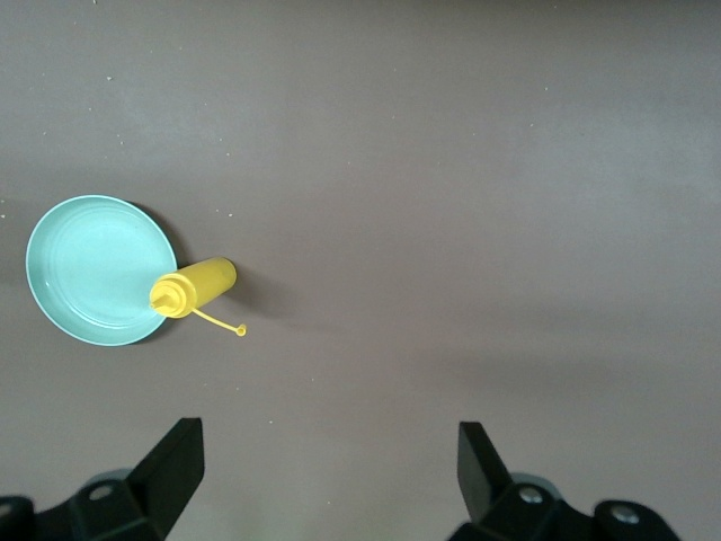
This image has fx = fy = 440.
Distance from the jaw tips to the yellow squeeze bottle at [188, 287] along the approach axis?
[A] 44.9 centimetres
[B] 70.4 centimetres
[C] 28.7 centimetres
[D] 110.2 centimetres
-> C
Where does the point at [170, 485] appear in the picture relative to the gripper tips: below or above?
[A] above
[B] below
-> B
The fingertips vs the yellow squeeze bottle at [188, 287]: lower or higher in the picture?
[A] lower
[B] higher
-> A
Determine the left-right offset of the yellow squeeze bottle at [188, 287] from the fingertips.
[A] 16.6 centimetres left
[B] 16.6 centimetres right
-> A
